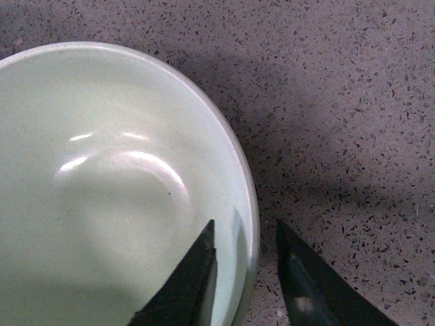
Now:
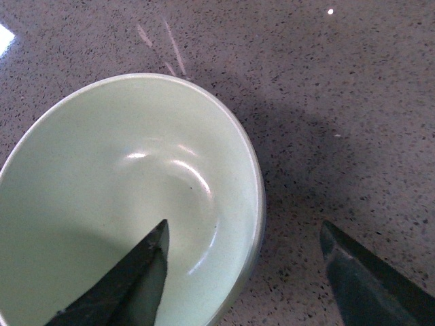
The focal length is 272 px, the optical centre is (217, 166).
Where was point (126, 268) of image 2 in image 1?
on the gripper
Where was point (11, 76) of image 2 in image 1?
out of view
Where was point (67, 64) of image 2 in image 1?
out of view
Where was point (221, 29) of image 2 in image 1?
out of view
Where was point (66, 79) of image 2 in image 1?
out of view
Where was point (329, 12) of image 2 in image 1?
out of view
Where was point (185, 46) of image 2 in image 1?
out of view
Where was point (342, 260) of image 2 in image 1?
on the gripper
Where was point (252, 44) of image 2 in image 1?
out of view
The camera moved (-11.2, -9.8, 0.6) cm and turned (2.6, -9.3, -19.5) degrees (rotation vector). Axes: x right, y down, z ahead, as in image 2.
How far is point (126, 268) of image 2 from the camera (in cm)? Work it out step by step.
Same point in image 1: it moves with the camera, so can't triangulate
Depth by eye ≈ 7.3 cm
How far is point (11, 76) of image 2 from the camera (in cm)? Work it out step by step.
Same point in image 1: out of view, so can't triangulate
Depth by eye ≈ 25.5 cm
